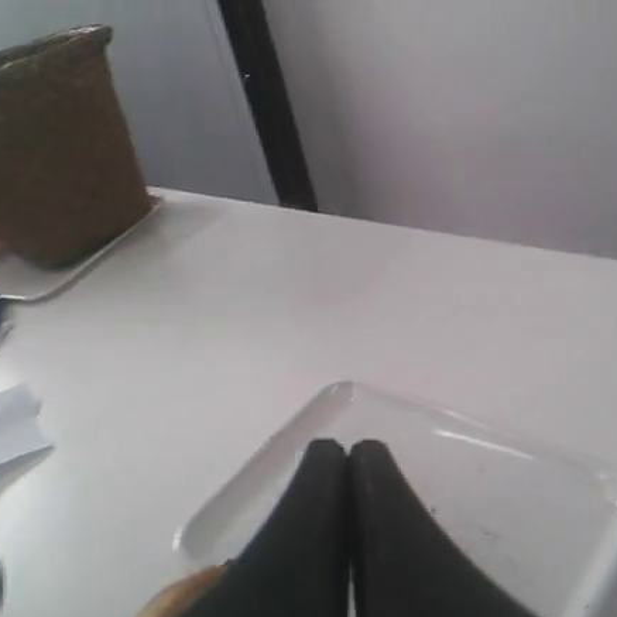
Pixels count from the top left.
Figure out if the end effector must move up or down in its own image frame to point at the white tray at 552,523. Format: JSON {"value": "down"}
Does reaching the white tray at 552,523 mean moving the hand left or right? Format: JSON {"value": "right"}
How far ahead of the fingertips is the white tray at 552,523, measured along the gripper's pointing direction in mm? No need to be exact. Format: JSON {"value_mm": 250}
